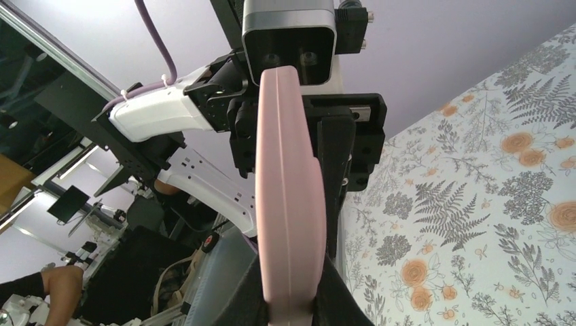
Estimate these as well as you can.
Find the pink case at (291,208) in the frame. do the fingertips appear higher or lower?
lower

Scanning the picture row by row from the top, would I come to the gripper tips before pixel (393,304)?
yes

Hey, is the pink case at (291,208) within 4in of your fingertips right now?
yes

